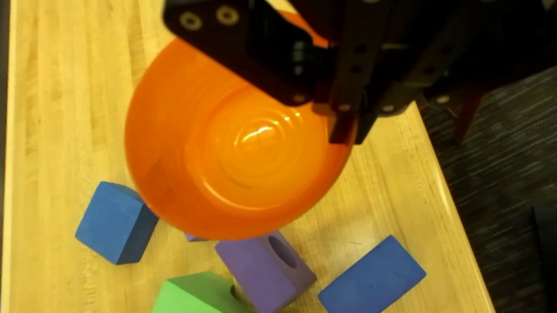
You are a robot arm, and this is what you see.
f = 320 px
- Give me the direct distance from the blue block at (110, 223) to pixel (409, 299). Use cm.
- 38.3 cm
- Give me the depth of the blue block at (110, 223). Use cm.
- 42.5 cm
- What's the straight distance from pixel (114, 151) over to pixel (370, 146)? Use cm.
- 37.9 cm
